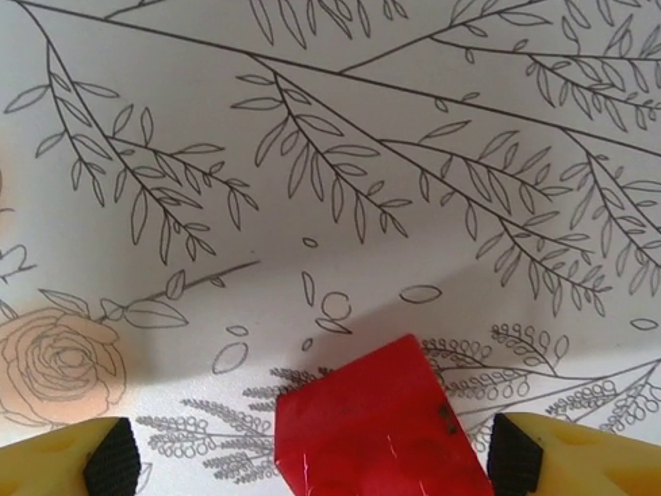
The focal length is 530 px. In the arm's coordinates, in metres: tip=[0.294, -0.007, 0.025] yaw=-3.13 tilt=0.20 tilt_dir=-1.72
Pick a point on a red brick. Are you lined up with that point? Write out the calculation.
Red brick: at (384, 462)
Spot straight below the gripper: (314, 439)
Error right in the picture: about 0.011 m
Error up in the picture: about 0.000 m
Picture right, in the arm's axes = (cos(yaw), sin(yaw)) = (cos(-3.13), sin(-3.13)) = (-1.000, -0.012)
Picture up, in the arm's axes = (-sin(yaw), cos(yaw)) = (0.012, -1.000)
Move = error right * picture right + error up * picture up = 0.011 * (-1.000, -0.012) + 0.000 * (0.012, -1.000) = (-0.011, 0.000) m
Target = tip + move = (0.294, -0.007) + (-0.011, 0.000) = (0.283, -0.007) m
Distance to move = sqrt((-0.011)^2 + 0.000^2) = 0.011 m
Lined up (within 0.02 m)? 0.011 < 0.02, so yes
